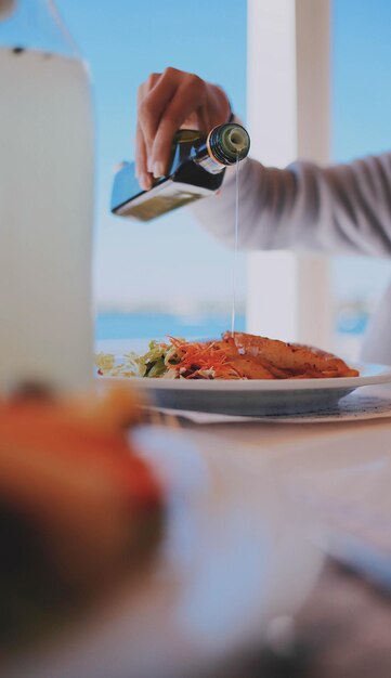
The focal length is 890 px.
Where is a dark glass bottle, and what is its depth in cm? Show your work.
Location: (182, 172)
Opposite edges: (114, 212), (247, 133)
Size in pixels = sqrt((247 - 114)^2 + (212 - 133)^2) = 155 px
Actual size: about 16.1 cm
Distance from the camera = focal length * actual size / size in pixels = 890 * 16.1 / 155 = 92.4 cm
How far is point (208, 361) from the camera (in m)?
0.707
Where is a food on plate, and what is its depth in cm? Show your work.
Location: (226, 361)
Opposite edges: (96, 361), (356, 372)
Size in pixels = sqrt((356 - 96)^2 + (372 - 361)^2) = 260 px
Actual size: about 20.8 cm
Distance from the camera = focal length * actual size / size in pixels = 890 * 20.8 / 260 = 71.2 cm
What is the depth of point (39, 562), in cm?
39.4
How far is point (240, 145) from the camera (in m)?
0.771
